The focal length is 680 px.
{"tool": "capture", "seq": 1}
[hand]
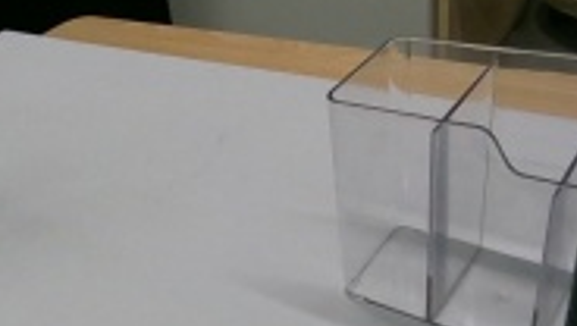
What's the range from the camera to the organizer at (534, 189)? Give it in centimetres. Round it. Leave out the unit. 23
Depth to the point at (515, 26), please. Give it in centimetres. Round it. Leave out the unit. 203
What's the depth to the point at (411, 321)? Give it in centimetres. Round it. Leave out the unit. 30
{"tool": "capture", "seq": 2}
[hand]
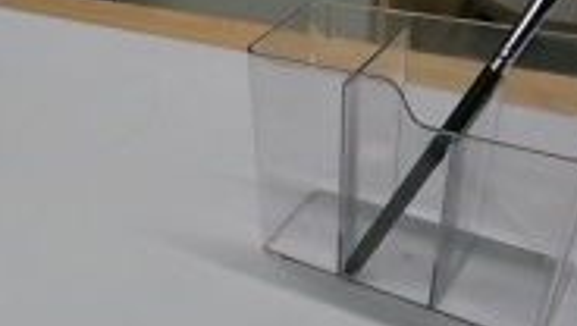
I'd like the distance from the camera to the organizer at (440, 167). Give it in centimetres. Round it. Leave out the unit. 25
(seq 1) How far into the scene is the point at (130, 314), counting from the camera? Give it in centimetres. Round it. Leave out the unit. 32
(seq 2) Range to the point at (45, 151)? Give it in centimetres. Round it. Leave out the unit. 41
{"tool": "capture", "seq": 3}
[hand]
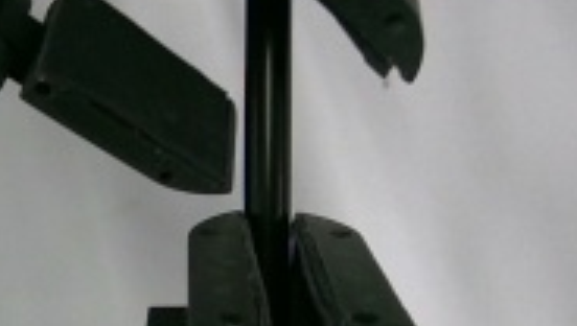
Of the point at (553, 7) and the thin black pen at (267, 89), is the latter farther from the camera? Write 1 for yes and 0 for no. 0
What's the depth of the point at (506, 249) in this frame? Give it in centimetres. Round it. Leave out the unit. 18
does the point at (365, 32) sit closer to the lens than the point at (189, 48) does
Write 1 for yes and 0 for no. 1
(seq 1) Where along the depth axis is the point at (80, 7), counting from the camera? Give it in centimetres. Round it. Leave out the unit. 168
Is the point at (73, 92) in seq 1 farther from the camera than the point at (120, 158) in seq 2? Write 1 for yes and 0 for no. 1
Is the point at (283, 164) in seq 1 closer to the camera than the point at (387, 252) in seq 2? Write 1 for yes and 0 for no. 0
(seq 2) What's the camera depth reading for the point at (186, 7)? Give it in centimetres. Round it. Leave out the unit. 184
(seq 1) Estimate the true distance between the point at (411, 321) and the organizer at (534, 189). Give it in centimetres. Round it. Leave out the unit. 9
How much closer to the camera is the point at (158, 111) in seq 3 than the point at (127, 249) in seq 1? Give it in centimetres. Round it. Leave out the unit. 24
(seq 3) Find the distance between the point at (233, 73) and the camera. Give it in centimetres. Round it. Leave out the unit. 19
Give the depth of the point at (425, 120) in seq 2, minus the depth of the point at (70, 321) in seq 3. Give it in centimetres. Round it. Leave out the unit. 12
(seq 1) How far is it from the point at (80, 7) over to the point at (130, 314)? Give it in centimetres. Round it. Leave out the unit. 150
